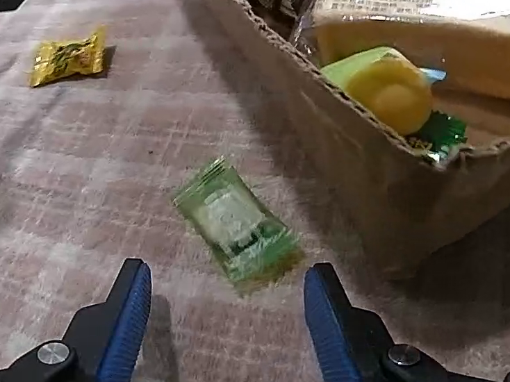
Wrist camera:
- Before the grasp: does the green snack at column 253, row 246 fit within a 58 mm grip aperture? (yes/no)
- Yes
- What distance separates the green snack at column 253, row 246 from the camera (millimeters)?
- 135 mm
